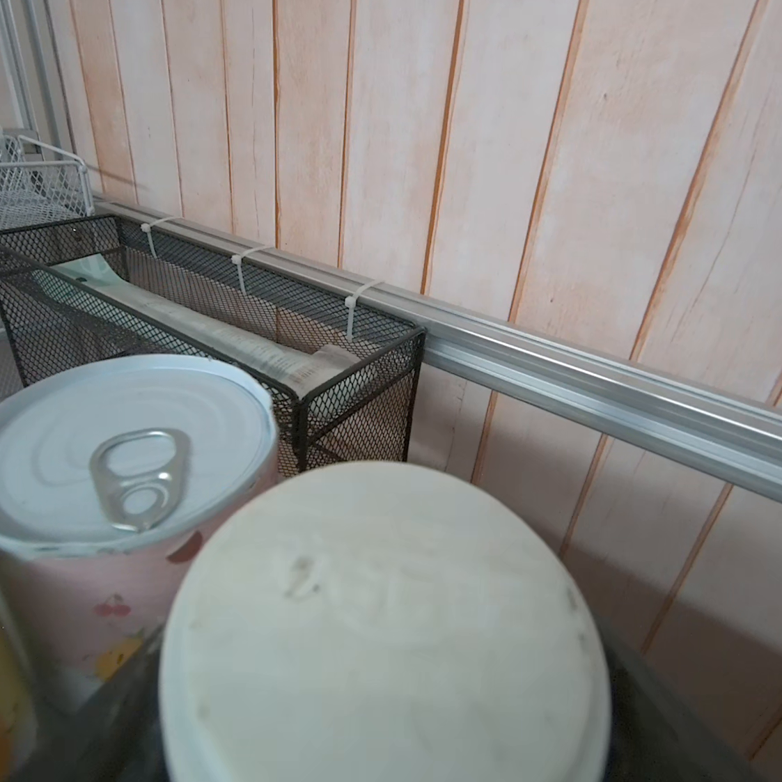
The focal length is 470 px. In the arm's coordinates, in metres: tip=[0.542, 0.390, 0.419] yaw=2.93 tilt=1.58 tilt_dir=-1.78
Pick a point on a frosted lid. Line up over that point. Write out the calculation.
Frosted lid: pixel (380, 653)
Going straight down, the gripper lands at: (372, 633)
Error right in the image ≈ 0.000 m
Error up in the image ≈ -0.019 m
Image right, in the arm's axes = (cos(yaw), sin(yaw)) = (cos(2.93), sin(2.93)) = (-0.978, 0.210)
Image up, in the arm's axes = (-sin(yaw), cos(yaw)) = (-0.210, -0.978)
Move = error right · image right + error up · image up = 0.000 · (-0.978, 0.210) + (-0.019) · (-0.210, -0.978) = (0.004, 0.019) m
Target = tip + move = (0.542, 0.390) + (0.004, 0.019) = (0.546, 0.409) m
Length of the move = √(0.004² + 0.019²) = 0.019 m
Lined up before the move (within 0.02 m)? 0.019 < 0.02, so yes
